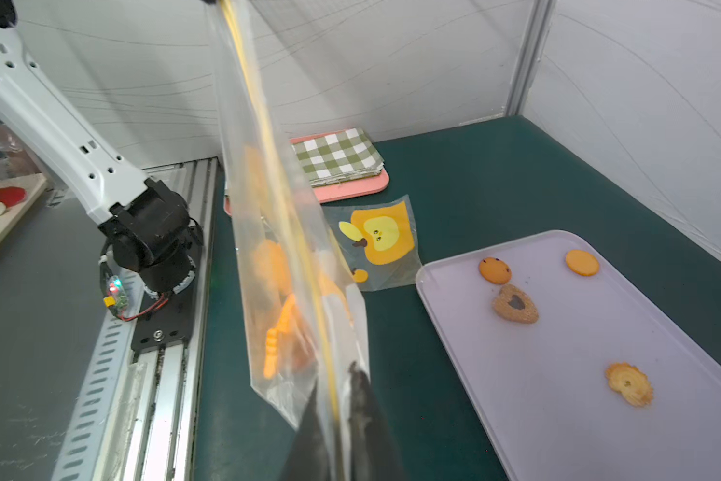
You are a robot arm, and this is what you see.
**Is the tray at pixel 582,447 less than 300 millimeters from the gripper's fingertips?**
no

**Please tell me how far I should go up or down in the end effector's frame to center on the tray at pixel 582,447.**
down 252 millimeters

